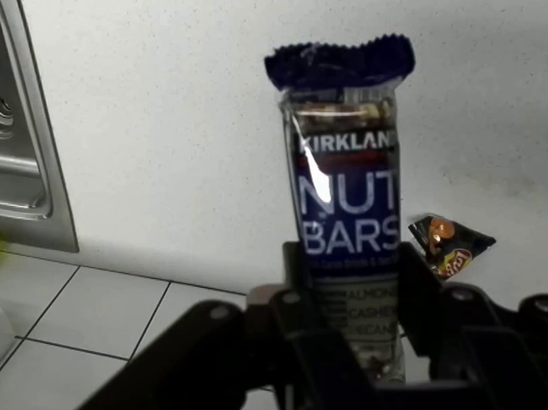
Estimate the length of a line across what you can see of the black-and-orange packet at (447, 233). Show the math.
Physical span ≈ 10.3 cm
Opposite edges: (433, 214), (469, 262)
Apparent span = √((469 - 433)² + (262 - 214)²) = 60 px
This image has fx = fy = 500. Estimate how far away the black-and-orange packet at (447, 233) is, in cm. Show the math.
Distance = focal length · physical span / apparent span = 500 · 10.3 / 60 = 85.8 cm
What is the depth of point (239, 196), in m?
0.864
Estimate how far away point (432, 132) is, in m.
0.719
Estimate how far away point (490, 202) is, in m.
0.765
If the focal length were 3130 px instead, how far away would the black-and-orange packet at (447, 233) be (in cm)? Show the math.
Distance = focal length · physical span / apparent span = 3130 · 10.3 / 60 = 537.3 cm
